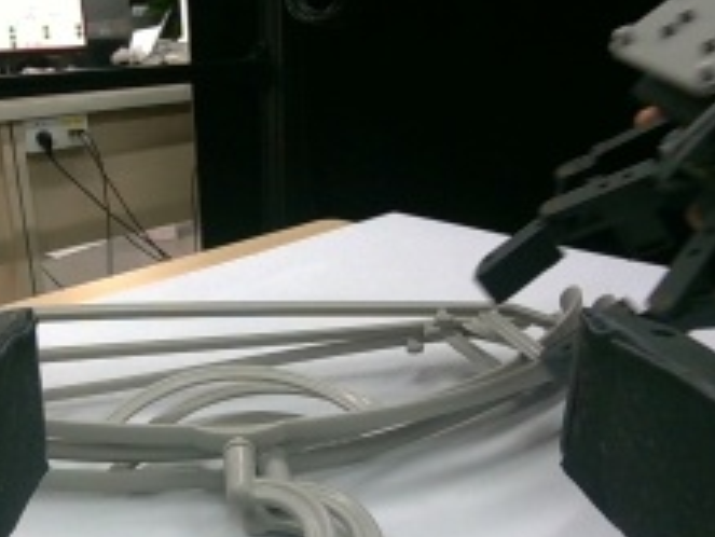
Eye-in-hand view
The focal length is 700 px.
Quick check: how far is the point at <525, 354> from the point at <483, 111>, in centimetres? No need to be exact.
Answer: I get 91 centimetres.
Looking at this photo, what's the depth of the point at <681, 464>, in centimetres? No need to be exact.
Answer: It's 9 centimetres away.
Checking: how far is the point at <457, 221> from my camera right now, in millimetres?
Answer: It's about 1299 millimetres away.
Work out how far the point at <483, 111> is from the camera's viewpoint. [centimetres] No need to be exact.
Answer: Estimated at 122 centimetres.
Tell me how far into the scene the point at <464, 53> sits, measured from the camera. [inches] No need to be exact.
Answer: It's about 49 inches away.
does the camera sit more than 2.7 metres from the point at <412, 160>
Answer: No
